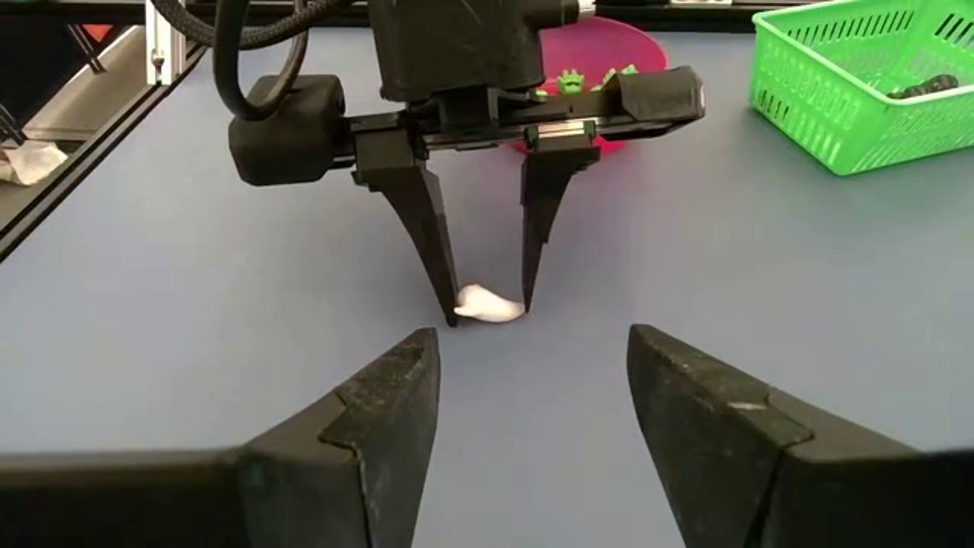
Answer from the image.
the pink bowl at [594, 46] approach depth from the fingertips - 27.8 cm
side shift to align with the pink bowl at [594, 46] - 6.5 cm to the right
